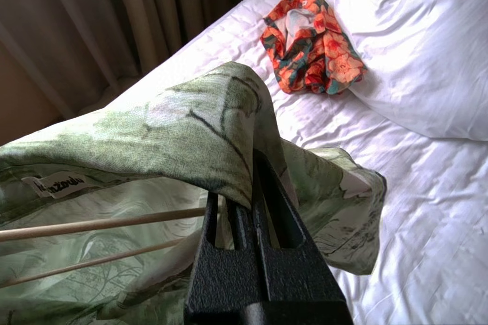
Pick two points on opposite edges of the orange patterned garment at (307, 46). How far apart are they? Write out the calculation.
Real size ≈ 22.6 cm
Edges: (273, 66), (340, 28)
Size in the image = sqrt((340 - 273)^2 + (66 - 28)^2) = 77 px
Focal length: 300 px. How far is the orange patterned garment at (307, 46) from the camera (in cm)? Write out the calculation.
Distance = focal length * real size / size in the image = 300 * 22.6 / 77 = 88.1 cm
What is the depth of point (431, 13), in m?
0.72
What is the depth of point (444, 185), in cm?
76.8
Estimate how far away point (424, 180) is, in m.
0.78
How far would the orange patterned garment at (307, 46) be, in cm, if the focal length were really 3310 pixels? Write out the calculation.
Distance = focal length * real size / size in the image = 3310 * 22.6 / 77 = 971.5 cm
